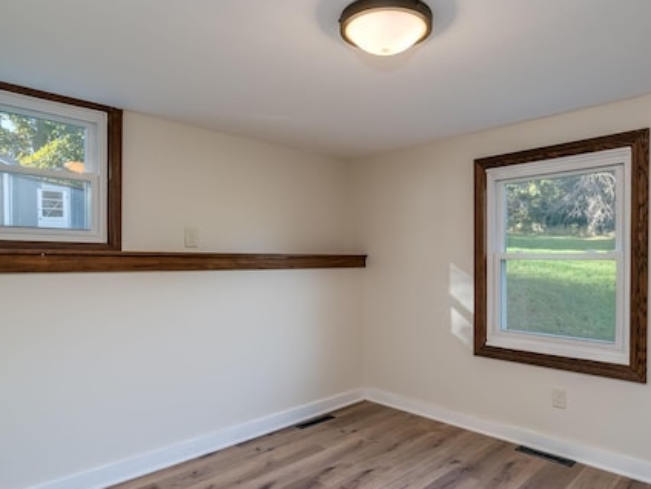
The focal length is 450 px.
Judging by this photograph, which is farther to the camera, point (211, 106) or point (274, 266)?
point (274, 266)

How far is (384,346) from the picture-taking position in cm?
393

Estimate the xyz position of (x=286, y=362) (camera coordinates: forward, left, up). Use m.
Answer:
(3.53, 0.30, -0.93)

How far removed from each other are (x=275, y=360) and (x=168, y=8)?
2.44 metres

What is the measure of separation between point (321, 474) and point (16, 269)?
1989 millimetres

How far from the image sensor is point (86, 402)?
8.50ft

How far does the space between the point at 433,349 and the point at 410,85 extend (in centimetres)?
205

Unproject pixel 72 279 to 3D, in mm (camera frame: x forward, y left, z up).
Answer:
(2590, 1388, -200)

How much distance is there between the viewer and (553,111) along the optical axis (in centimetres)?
281

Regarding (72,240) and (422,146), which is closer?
(72,240)

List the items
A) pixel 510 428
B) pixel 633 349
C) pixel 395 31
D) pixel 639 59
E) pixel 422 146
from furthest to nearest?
1. pixel 422 146
2. pixel 510 428
3. pixel 633 349
4. pixel 639 59
5. pixel 395 31

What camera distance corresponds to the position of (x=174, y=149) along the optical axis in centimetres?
312

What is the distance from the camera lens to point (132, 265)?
9.04 ft

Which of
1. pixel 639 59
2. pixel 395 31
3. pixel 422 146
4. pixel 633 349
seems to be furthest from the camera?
pixel 422 146

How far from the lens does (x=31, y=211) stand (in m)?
2.61

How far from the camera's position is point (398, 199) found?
3.82 meters

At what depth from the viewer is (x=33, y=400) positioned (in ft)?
7.97

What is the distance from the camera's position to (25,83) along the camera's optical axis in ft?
8.31

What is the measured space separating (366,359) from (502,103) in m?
2.45

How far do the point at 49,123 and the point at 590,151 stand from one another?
317cm

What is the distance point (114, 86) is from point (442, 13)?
177 cm

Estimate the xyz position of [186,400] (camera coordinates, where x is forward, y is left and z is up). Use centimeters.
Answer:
(297, 90, -103)

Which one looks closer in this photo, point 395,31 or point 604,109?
point 395,31
